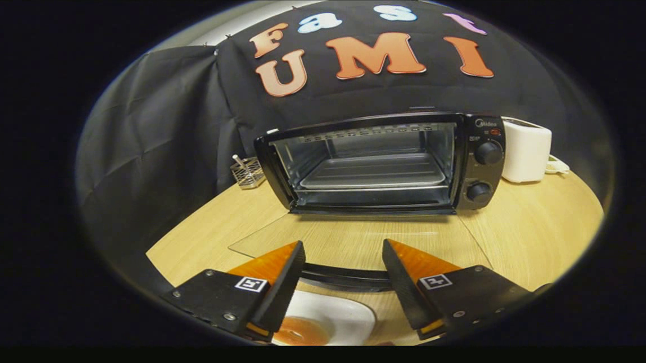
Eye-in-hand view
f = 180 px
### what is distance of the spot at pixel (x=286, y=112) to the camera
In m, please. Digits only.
0.835

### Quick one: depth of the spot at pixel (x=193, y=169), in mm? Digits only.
895

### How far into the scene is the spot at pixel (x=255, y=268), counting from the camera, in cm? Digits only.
10.1

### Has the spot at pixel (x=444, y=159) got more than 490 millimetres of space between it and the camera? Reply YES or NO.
NO

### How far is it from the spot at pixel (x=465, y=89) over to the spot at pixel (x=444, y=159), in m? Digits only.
0.533

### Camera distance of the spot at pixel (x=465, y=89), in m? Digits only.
0.452

